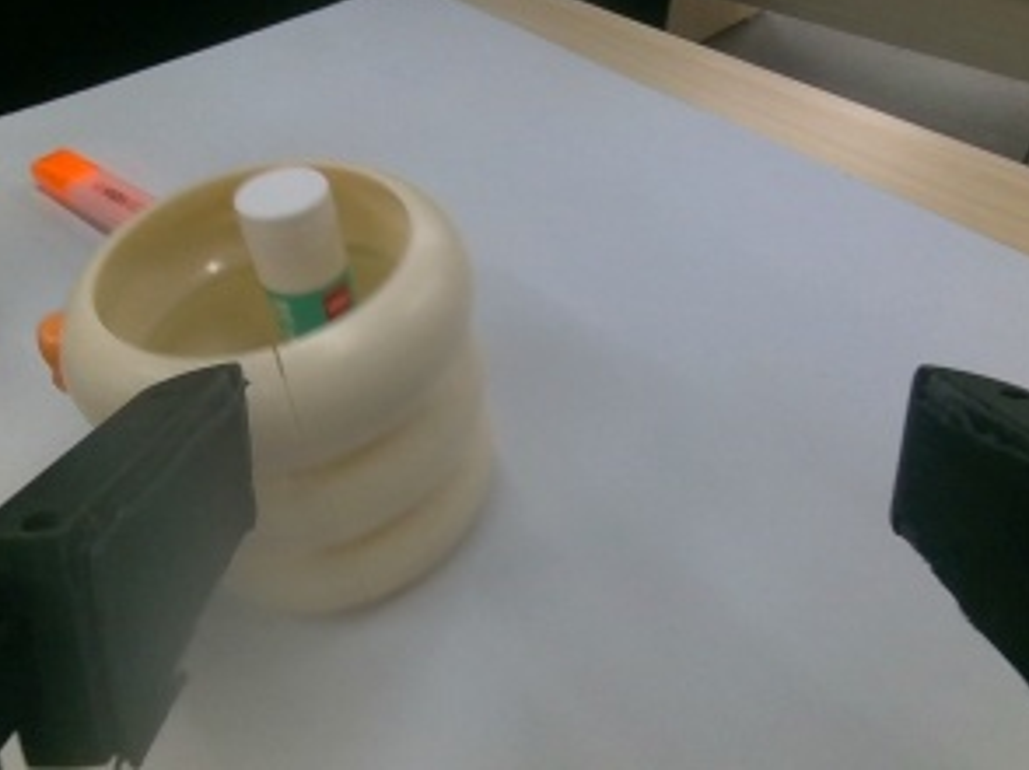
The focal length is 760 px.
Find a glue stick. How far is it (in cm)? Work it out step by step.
Position in the image: (292, 246)
Edge pixels: (252, 264), (342, 234)
Size in pixels = √((342 − 252)² + (264 − 234)²) = 95 px
Physical size ≈ 2.3 cm
Distance from the camera = focal length × physical size ÷ size in pixels = 760 × 2.3 ÷ 95 = 18.4 cm
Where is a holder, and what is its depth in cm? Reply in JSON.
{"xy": [320, 404], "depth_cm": 16.0}
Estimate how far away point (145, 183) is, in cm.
40.2
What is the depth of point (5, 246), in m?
0.369
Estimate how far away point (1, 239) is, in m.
0.375
